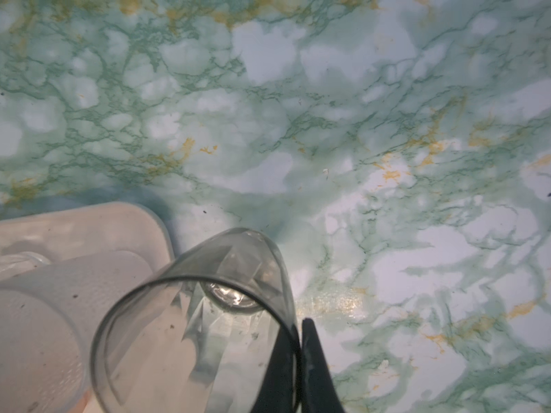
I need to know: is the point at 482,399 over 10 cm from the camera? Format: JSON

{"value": true}

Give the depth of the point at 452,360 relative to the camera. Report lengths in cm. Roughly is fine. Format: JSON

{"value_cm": 20}

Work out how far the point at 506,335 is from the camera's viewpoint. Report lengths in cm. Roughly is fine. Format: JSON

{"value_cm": 19}

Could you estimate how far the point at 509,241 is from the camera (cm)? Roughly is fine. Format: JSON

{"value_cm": 18}

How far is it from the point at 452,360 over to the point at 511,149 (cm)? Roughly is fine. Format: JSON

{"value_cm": 18}

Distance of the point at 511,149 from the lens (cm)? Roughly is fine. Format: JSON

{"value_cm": 17}

